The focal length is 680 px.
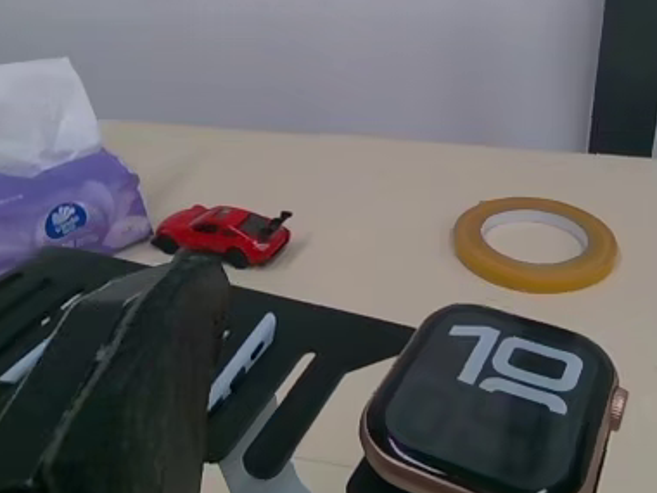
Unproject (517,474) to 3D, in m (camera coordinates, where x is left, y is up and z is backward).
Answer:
(-0.032, -0.038, -0.116)

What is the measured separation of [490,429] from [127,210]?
15.45 inches

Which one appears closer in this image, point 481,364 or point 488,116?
point 481,364

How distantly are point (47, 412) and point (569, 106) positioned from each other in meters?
0.79

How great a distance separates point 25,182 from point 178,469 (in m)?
0.41

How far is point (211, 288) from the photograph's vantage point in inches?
3.84

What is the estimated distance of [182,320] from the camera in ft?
0.28

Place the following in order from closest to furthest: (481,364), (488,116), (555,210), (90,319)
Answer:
(90,319) < (481,364) < (555,210) < (488,116)

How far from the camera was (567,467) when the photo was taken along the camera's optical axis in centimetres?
11.6

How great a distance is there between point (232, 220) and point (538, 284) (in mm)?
207

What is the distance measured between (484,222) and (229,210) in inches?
7.24

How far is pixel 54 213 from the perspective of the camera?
0.44 meters

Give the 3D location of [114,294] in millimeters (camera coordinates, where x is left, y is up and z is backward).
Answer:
(23, -5, -78)

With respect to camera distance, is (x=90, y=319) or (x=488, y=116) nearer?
(x=90, y=319)

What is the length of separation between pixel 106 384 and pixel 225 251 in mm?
398

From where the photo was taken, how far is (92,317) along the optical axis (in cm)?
7.3

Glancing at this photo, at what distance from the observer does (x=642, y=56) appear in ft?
2.30

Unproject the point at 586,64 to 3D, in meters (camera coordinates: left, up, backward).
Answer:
(-0.291, 0.204, -0.740)

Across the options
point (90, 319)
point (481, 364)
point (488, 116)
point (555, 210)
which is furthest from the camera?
point (488, 116)

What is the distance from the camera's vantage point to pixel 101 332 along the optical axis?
0.231 ft

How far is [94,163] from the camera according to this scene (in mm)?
474

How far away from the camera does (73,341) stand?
7.0cm
